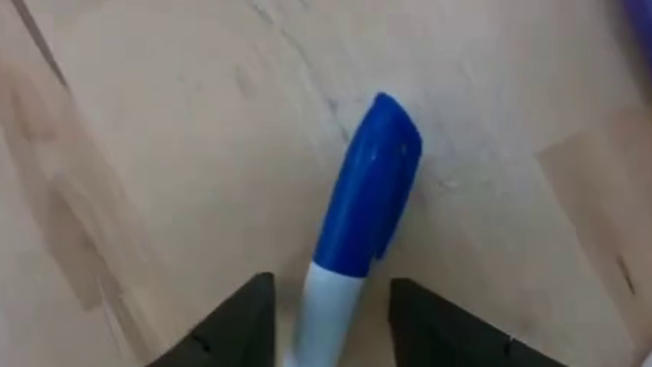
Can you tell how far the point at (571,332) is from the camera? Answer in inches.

Somewhere near 4.2 inches.

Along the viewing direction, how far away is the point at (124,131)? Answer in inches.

Roughly 4.4 inches from the viewpoint.

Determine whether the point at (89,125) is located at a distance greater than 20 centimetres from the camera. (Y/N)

N

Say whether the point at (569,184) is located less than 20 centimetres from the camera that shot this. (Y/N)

Y

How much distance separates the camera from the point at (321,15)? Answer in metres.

0.110 metres from the camera.

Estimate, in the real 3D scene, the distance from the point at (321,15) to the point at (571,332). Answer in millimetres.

90 millimetres

